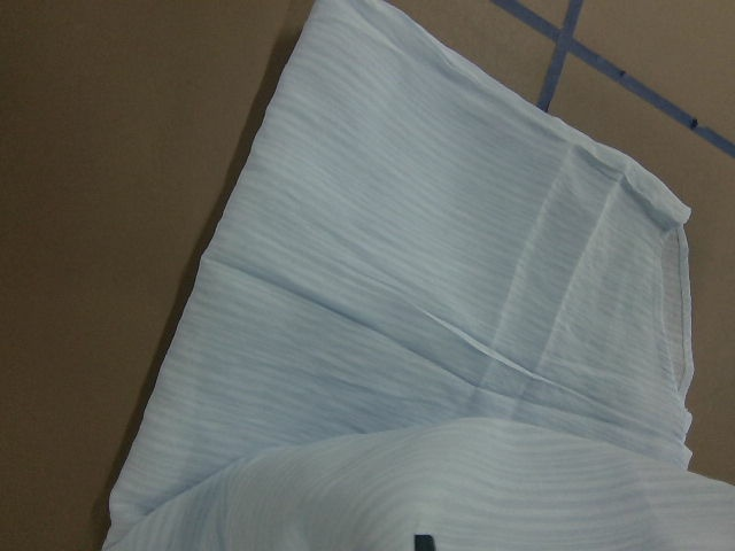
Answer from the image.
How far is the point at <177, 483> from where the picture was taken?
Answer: 10.7 in
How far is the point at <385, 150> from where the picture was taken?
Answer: 12.3 in
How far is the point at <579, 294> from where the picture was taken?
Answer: 14.0 in
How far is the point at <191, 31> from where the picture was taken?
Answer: 10.9 in
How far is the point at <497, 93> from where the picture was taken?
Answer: 13.2 in
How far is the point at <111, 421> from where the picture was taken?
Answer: 10.5 in
